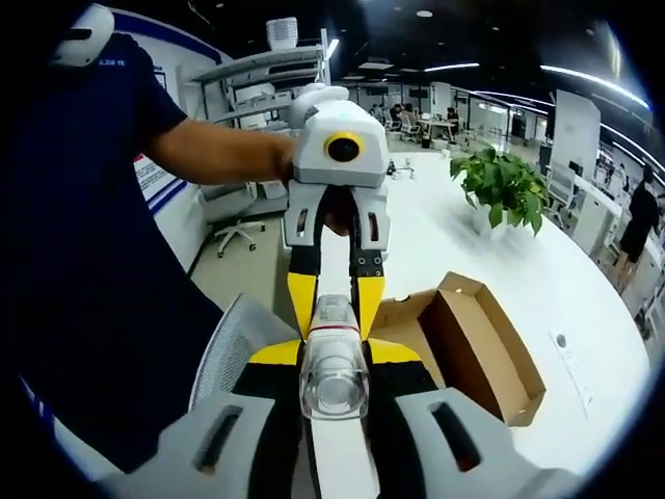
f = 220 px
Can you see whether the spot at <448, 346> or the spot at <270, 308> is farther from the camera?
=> It would be the spot at <270, 308>.
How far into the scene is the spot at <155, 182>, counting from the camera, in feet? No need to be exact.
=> Roughly 4 ft.
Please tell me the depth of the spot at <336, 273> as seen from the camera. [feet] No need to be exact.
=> Depth: 2 ft.
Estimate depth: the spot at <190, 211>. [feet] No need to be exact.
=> That's 6 ft.
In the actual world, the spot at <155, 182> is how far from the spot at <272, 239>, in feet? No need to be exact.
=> I get 4 ft.
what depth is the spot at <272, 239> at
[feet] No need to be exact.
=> That's 7 ft.
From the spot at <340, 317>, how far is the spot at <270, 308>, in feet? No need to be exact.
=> It comes to 5 ft.
